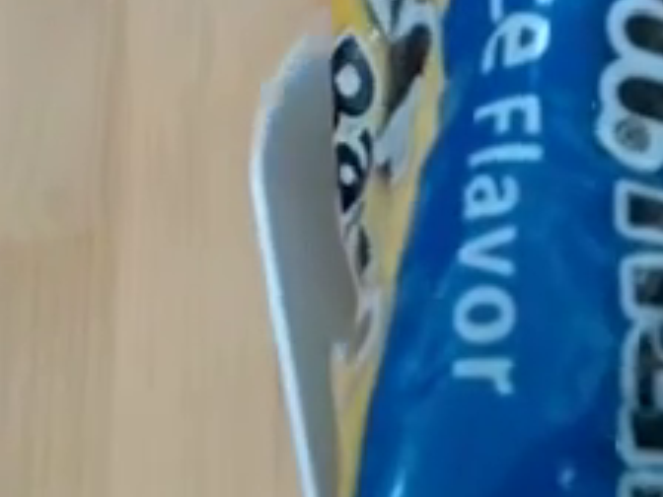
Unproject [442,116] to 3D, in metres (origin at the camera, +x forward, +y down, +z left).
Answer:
(0.066, -0.009, -0.008)

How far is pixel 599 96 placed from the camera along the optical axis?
2.43 inches

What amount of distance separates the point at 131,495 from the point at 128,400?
2.0cm

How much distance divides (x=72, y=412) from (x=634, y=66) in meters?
0.167

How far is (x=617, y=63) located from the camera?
0.206 feet

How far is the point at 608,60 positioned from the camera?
0.063 metres

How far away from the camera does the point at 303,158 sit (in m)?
0.121

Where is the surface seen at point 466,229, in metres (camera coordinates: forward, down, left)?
(0.059, -0.001, -0.009)

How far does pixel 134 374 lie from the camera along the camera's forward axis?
0.206m

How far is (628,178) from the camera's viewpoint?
0.195ft

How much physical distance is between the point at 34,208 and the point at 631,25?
0.189 m

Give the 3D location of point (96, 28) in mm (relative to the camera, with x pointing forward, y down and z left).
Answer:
(252, -54, 56)

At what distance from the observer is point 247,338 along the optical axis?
0.202 metres

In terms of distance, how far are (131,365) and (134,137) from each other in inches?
2.23

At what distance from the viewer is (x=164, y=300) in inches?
8.35

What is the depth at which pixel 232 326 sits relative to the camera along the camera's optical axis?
0.205 meters

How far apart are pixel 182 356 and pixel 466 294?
154 millimetres
